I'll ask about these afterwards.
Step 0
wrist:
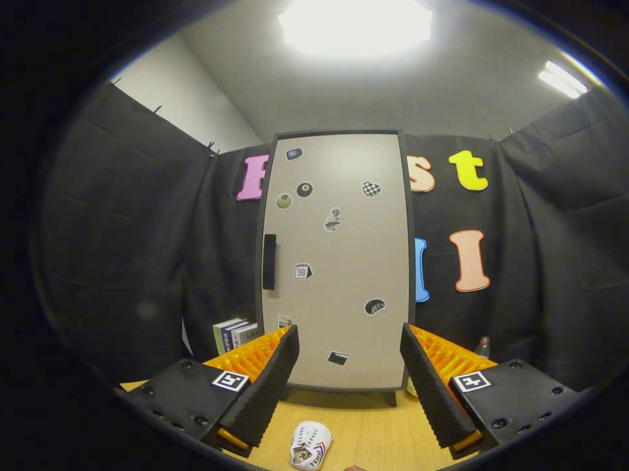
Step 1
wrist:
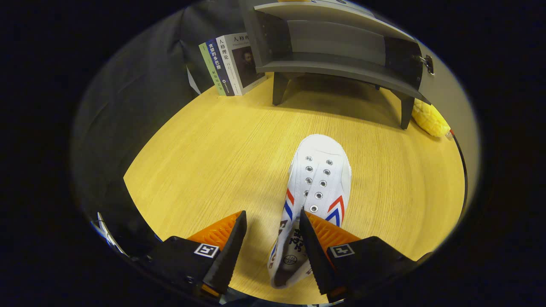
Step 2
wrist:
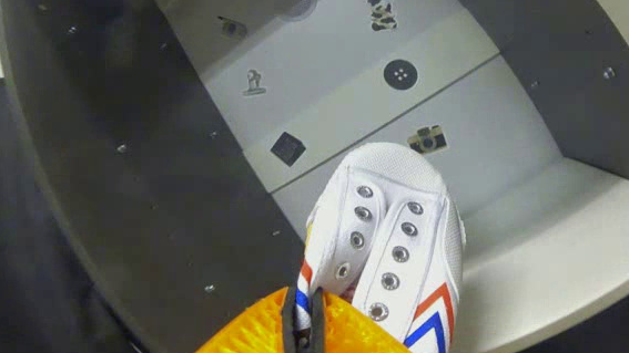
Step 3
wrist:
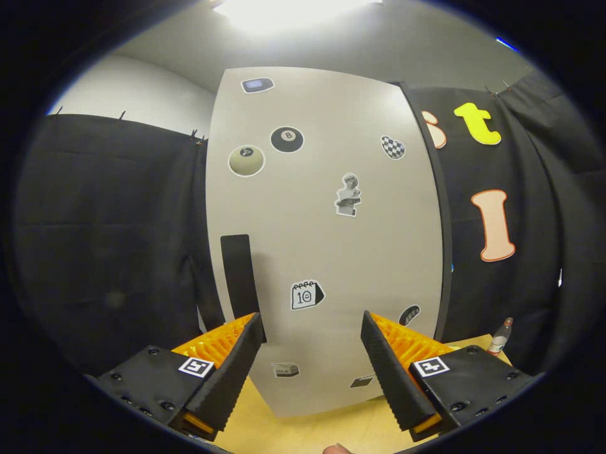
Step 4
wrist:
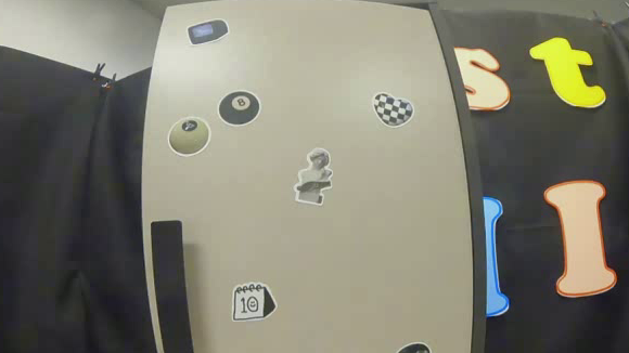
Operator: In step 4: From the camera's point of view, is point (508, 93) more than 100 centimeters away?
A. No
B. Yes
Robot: A
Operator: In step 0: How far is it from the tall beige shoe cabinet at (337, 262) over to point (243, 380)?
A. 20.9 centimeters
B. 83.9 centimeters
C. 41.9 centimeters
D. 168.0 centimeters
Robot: C
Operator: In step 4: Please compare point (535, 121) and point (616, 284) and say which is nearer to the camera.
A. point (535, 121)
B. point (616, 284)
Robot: B
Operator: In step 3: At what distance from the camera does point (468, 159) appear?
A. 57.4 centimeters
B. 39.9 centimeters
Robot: A
